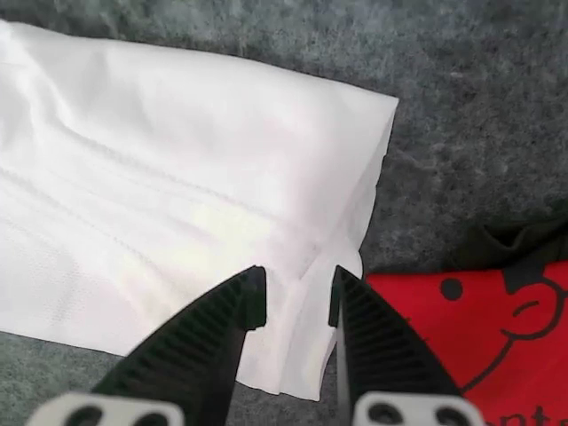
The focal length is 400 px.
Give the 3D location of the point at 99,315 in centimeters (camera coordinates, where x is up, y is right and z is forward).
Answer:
(-4.7, -8.8, 18.4)

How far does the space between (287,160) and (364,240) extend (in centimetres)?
5.0

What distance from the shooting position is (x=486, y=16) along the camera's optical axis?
15.6cm

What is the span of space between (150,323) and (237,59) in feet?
0.403

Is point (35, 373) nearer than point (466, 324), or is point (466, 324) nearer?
point (466, 324)

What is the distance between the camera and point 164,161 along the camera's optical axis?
165 mm

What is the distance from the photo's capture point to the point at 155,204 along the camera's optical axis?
17.0 cm

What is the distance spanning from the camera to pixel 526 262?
6.28 inches

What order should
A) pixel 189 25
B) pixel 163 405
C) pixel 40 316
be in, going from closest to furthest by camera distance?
pixel 163 405 → pixel 189 25 → pixel 40 316

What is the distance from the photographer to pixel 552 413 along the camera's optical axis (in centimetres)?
17.3

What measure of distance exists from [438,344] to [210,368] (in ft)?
0.371

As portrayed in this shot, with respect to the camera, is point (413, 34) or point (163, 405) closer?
point (163, 405)

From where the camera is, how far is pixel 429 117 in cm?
16.6

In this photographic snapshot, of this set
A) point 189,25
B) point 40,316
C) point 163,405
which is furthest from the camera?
point 40,316

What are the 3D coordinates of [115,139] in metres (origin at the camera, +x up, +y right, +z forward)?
(0.030, -0.071, 0.162)

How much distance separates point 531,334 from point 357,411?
0.396 ft

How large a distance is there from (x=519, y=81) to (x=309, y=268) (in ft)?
0.384

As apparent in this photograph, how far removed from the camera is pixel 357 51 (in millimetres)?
158

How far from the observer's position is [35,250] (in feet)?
0.570

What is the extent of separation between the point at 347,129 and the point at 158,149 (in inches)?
3.07

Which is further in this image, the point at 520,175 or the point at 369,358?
the point at 520,175

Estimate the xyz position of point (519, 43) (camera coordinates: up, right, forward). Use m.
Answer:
(0.067, 0.090, 0.159)

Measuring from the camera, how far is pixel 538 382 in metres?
0.167
